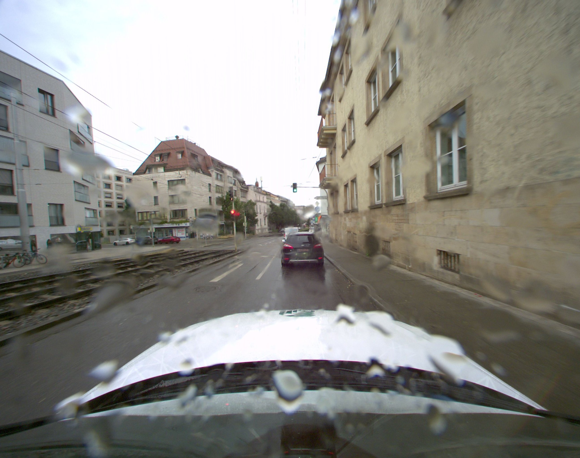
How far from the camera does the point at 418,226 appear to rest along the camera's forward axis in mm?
6133

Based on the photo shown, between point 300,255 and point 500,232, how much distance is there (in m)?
5.90

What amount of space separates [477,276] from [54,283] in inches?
508

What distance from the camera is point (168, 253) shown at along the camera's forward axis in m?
18.4

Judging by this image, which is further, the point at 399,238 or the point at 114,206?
the point at 114,206

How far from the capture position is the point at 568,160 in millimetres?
2731

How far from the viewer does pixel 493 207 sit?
12.4 feet

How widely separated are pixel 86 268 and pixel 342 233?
15.7 m

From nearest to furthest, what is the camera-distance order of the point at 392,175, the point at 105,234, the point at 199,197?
the point at 392,175, the point at 199,197, the point at 105,234

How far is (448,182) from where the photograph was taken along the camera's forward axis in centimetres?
544

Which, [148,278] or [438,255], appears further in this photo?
[148,278]

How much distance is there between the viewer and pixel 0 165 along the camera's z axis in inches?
753

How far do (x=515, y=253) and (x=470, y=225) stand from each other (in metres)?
0.97

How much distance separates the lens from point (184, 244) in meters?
46.5

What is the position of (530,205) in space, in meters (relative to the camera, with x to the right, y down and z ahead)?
(3.46, -0.32, 3.17)

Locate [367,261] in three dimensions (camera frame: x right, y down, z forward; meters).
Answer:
(3.05, 1.36, 8.94)

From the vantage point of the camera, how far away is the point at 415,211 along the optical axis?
6.23m

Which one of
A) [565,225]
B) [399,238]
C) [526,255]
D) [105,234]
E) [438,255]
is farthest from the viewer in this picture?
[105,234]

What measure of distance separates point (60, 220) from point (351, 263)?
31207mm

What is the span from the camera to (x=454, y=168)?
4.94m

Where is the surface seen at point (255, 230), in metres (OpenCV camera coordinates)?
(-12.60, 0.98, 70.97)

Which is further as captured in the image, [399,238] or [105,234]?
[105,234]

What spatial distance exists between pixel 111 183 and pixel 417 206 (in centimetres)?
8401
